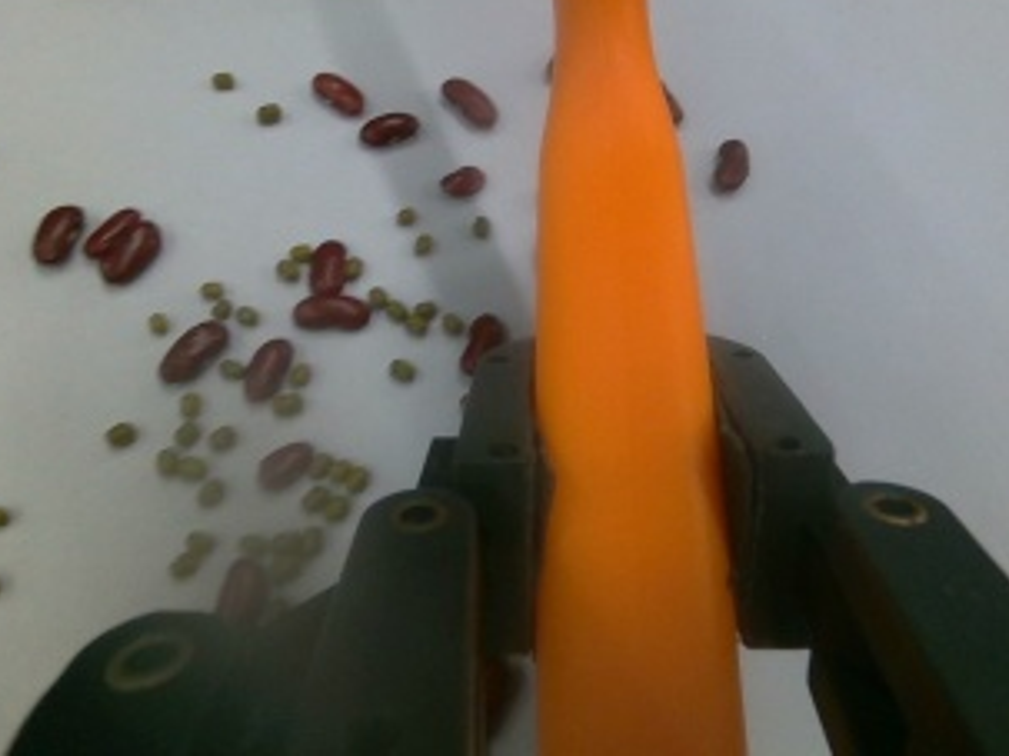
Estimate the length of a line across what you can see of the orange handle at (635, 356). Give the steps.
True span ≈ 2.1 cm
Opposite edges: (537, 360), (706, 354)
Span in the image = √((706 − 537)² + (360 − 354)²) = 169 px
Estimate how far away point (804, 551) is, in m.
0.075
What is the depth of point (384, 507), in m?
0.072
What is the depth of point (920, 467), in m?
0.165
